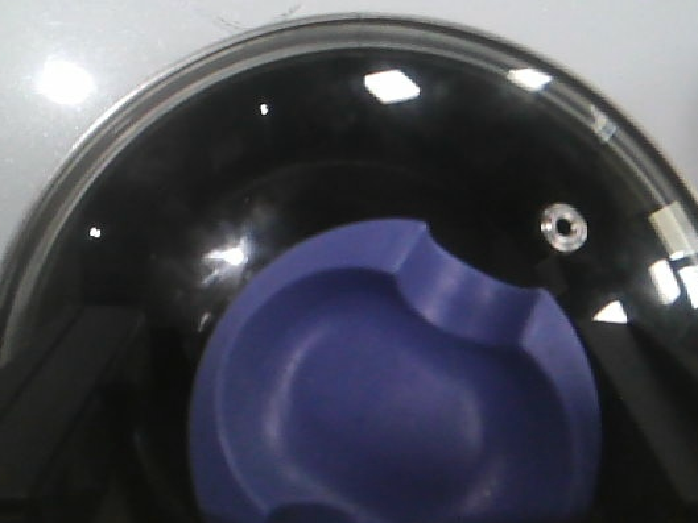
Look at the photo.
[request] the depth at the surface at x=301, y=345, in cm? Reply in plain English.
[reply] From the lens, the surface at x=301, y=345 is about 9.3 cm away.
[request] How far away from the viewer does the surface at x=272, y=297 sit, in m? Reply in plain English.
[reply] In this image, the depth of the surface at x=272, y=297 is roughly 0.089 m.
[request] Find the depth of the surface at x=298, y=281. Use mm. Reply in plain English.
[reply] Measured from the camera, the surface at x=298, y=281 is 89 mm away.
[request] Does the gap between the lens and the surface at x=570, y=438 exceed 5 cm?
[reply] yes
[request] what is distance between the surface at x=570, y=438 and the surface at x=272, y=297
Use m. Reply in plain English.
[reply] From the surface at x=570, y=438 to the surface at x=272, y=297 it is 0.045 m.
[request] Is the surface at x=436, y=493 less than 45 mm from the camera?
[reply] no
